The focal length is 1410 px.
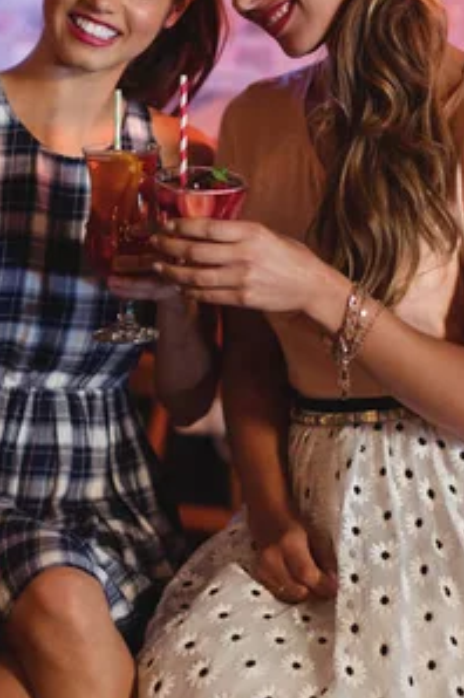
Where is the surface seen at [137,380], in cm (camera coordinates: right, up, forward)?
(-19, -6, 287)

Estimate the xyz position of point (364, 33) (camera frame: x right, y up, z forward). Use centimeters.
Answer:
(17, 41, 183)

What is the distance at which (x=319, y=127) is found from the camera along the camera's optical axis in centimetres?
189

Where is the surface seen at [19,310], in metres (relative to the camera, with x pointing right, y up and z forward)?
(-0.30, 0.05, 2.00)

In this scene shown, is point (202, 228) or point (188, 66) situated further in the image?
point (188, 66)

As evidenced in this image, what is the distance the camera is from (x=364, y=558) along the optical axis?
5.67 ft

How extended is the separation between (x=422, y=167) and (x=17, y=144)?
0.59 metres

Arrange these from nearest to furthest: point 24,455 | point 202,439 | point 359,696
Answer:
1. point 359,696
2. point 24,455
3. point 202,439

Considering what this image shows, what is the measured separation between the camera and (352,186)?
1829 millimetres

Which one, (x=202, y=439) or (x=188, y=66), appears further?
(x=202, y=439)

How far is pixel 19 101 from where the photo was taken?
79.9 inches

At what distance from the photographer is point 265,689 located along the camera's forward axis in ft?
5.31

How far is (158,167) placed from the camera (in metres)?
1.88

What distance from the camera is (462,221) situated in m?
1.81

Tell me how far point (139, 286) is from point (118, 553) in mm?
384

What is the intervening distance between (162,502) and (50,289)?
0.36 m

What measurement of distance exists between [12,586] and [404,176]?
698mm

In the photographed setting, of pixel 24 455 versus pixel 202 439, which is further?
pixel 202 439

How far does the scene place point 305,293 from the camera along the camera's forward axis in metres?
1.68

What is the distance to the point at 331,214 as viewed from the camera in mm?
1865

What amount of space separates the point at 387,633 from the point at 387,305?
0.41m

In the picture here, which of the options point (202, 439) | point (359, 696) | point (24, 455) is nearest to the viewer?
point (359, 696)

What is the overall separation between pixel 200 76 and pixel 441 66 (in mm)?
524
